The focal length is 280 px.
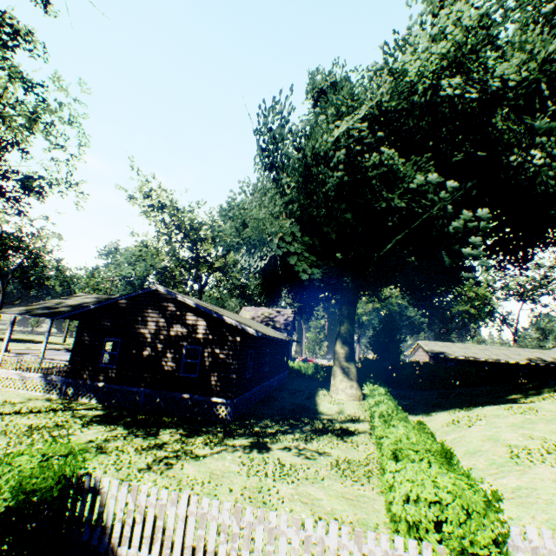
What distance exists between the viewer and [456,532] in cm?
389

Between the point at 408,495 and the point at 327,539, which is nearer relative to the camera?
the point at 327,539

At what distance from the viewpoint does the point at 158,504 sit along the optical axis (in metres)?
4.86

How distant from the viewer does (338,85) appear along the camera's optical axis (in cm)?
1964

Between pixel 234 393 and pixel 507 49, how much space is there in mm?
25463

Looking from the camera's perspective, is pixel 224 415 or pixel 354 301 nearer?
pixel 224 415

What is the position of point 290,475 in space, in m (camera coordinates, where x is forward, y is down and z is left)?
(8.82, 6.27, -0.40)

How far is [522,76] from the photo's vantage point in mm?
12578

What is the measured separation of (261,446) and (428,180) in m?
13.6

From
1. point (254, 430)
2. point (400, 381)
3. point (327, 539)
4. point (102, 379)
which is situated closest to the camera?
point (327, 539)

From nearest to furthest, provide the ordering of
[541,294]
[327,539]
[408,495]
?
[327,539], [408,495], [541,294]

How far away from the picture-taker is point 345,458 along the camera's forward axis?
10.5 m

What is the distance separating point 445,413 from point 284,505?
13985 millimetres

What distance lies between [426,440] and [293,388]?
21.1 metres

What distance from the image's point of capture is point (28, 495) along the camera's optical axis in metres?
4.17

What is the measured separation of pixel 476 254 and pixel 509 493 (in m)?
8.74

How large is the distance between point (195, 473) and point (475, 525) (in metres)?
7.45

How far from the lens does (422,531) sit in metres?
4.29

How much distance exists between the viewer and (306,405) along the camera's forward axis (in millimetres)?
19266

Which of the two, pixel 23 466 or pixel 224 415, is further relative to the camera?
pixel 224 415

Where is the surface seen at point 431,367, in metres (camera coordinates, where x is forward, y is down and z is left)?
(34.81, 11.15, -19.20)

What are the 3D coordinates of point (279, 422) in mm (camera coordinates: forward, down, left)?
(14742, 7671, -69)
